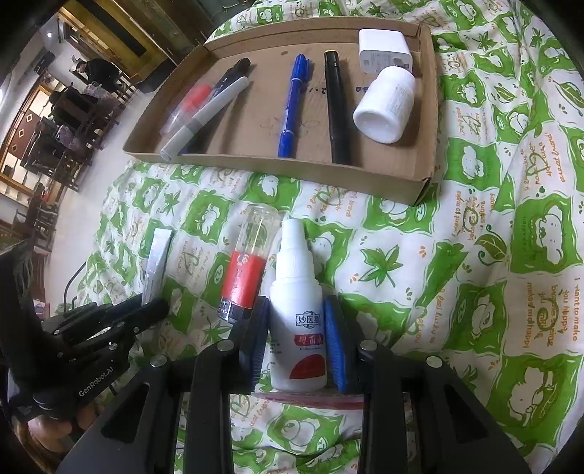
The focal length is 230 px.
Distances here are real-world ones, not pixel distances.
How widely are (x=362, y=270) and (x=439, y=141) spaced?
0.104m

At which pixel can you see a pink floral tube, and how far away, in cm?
[310,399], 9.2 cm

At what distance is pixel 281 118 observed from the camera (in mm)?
161

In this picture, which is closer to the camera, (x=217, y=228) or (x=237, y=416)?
(x=237, y=416)

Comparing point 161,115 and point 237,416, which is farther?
point 161,115

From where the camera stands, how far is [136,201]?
19.7 cm

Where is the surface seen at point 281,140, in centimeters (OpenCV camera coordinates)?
(-0.9, -7.6, 14.8)

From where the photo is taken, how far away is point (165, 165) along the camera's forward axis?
20.0cm

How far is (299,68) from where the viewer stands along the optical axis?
15.8 centimetres

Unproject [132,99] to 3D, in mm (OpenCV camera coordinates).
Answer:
(-2028, -1856, 1806)

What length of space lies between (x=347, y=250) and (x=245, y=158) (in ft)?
0.267

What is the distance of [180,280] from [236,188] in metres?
0.085

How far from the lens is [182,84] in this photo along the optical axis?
21.9cm

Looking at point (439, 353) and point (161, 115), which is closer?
point (439, 353)

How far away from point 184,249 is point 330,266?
0.115 m

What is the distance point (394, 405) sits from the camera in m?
0.047

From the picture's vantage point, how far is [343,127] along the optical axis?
5.12 inches

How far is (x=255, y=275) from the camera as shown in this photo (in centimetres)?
13.9
